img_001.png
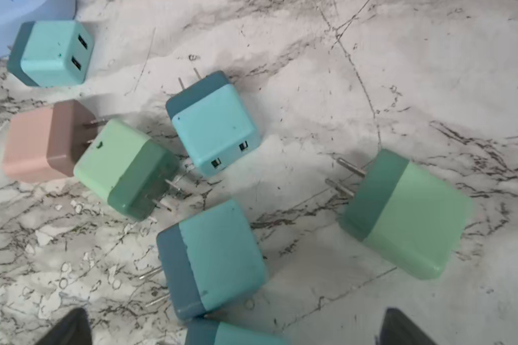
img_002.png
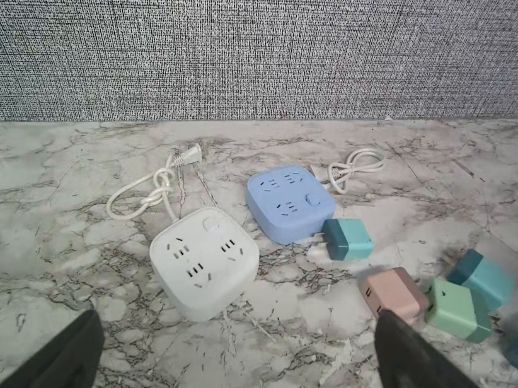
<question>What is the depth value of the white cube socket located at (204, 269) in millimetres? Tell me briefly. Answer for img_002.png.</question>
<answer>The white cube socket located at (204, 269) has a depth from the camera of 276 mm.</answer>
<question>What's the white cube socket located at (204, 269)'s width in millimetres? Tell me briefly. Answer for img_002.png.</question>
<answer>The white cube socket located at (204, 269) measures 101 mm across.</answer>
